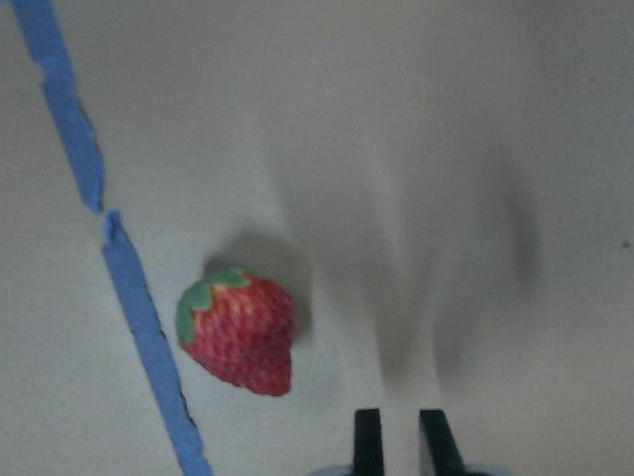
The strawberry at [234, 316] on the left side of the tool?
Yes.
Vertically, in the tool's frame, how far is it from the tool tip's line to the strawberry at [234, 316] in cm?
Up: 4.3 centimetres.
